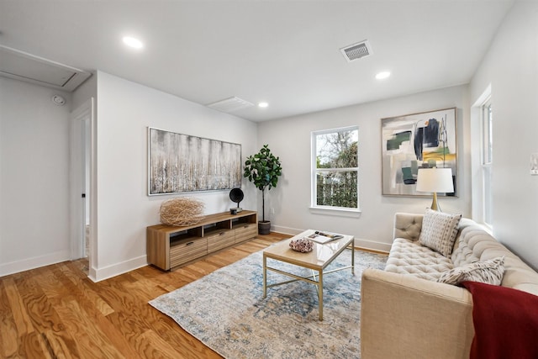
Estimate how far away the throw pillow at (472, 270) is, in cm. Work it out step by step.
Edges: (439, 275), (503, 275)
Physical size ≈ 31.7 cm
Size in pixels = 503 - 439 = 64 px
Focal length ≈ 220 px
Depth = focal length × physical size / size in pixels = 220 × 31.7 / 64 = 109.0 cm
